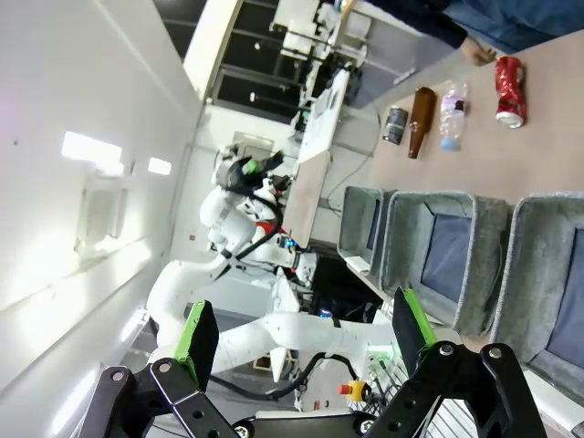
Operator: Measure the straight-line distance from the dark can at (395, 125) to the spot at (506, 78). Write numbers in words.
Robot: Four hundred ninety-eight millimetres.
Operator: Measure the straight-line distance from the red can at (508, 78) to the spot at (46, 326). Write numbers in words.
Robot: Two thousand seven hundred forty-six millimetres.
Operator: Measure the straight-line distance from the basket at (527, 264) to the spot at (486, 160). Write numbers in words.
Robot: Two hundred seventy-eight millimetres.
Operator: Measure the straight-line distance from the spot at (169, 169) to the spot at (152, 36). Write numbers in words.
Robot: Two thousand eighty-seven millimetres.
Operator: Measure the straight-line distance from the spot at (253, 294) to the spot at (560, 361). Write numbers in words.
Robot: Four thousand six hundred forty-six millimetres.
